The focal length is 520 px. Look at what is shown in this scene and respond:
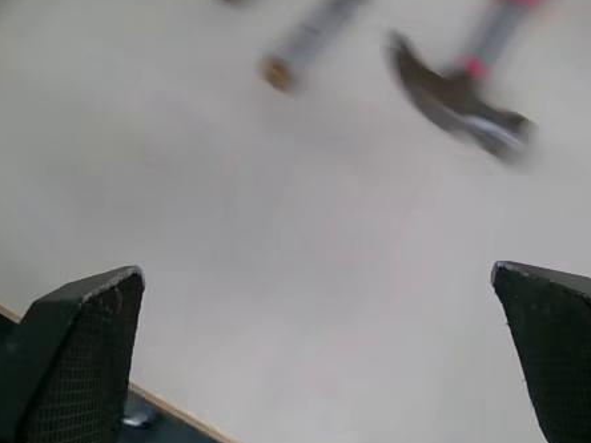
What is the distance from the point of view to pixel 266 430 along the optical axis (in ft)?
0.65

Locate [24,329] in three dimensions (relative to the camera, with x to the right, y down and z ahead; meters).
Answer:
(-0.037, 0.015, 0.068)

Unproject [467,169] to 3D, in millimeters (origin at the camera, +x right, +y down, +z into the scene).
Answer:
(76, -23, 231)

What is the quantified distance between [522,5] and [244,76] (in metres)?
0.14

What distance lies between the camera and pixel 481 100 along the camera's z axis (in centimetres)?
23.4

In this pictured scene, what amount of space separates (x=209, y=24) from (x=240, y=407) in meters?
0.18

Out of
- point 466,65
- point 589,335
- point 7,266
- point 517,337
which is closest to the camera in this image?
point 589,335

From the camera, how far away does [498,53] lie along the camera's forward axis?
251 mm

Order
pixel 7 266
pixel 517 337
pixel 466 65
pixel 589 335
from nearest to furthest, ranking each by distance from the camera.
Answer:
pixel 589 335 < pixel 517 337 < pixel 7 266 < pixel 466 65

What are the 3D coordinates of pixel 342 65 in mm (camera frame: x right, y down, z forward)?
(22, -73, 248)

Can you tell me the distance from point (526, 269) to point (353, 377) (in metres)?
0.12

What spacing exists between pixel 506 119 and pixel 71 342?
0.697 feet

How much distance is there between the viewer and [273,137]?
23.5 cm

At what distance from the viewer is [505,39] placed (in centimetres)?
25.3

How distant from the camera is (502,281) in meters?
0.10

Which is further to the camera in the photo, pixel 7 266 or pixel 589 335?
pixel 7 266

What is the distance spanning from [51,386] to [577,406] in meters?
0.07

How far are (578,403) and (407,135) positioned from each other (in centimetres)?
17.3

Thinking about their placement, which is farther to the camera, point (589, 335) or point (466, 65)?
point (466, 65)

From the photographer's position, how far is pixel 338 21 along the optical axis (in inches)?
10.06

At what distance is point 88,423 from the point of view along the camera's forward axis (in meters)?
0.07

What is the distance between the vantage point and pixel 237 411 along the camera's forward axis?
199 mm
